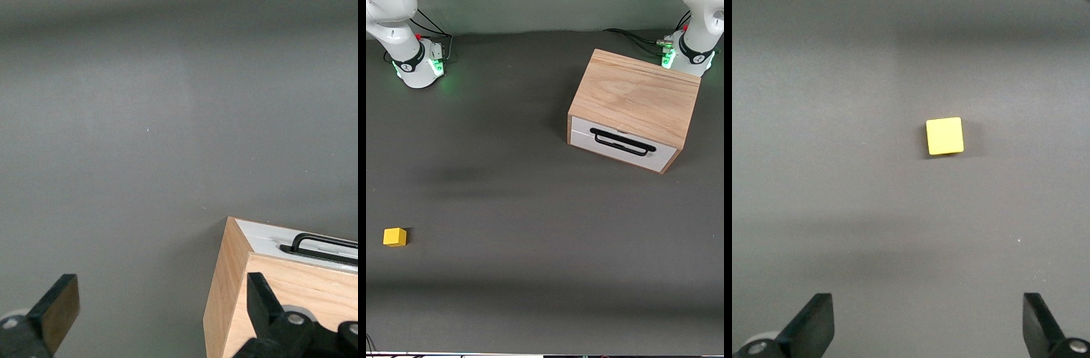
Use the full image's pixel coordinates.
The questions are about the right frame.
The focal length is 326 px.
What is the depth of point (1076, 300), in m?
0.559
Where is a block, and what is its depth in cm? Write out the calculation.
Position in the image: (945, 136)
Edges: (943, 118), (946, 155)
Apparent size = sqrt((946 - 943)^2 + (155 - 118)^2) = 37 px
Physical size ≈ 5.2 cm
Depth = focal length * physical size / apparent size = 326 * 5.2 / 37 = 45.8 cm
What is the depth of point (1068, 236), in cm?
54.1
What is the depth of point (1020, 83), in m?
0.503
